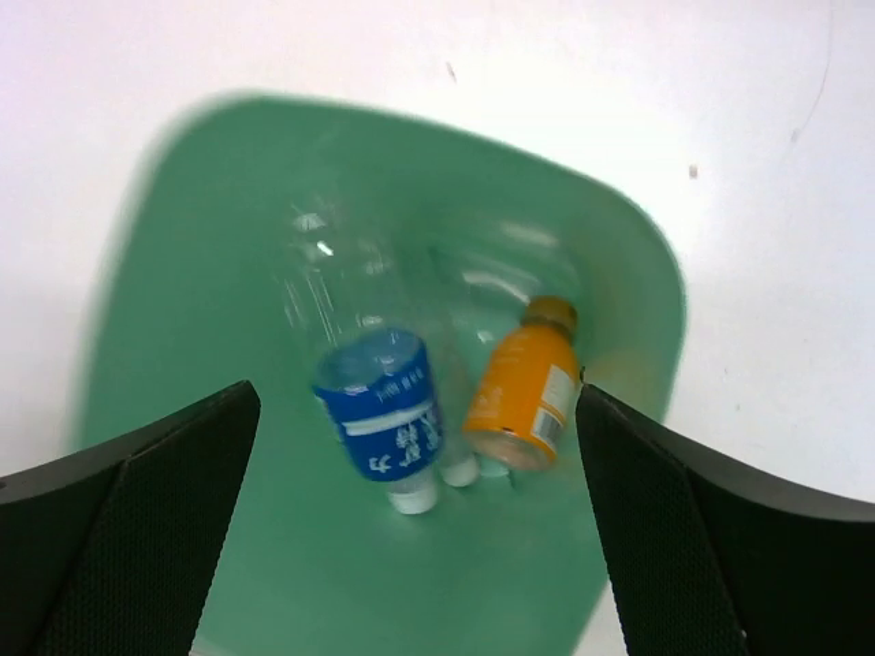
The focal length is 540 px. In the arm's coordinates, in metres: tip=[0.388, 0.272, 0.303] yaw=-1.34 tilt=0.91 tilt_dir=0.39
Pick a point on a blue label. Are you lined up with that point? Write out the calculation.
Blue label: at (387, 420)
Going straight down, the gripper lands at: (496, 362)
Gap right in the picture ≈ -0.053 m
Gap up in the picture ≈ -0.031 m
Picture right, in the arm's axes = (cos(yaw), sin(yaw)) = (cos(-1.34), sin(-1.34)) = (0.229, -0.973)
Picture up, in the arm's axes = (-sin(yaw), cos(yaw)) = (0.973, 0.229)
Move = gap right × picture right + gap up × picture up = -0.053 × (0.229, -0.973) + (-0.031) × (0.973, 0.229) = (-0.042, 0.044) m
New position = tip + move = (0.388, 0.272) + (-0.042, 0.044) = (0.346, 0.316) m
Length of the move = √((-0.042)² + 0.044²) = 0.061 m
Lined up (within 0.02 m)? 0.061 ≥ 0.02, so no
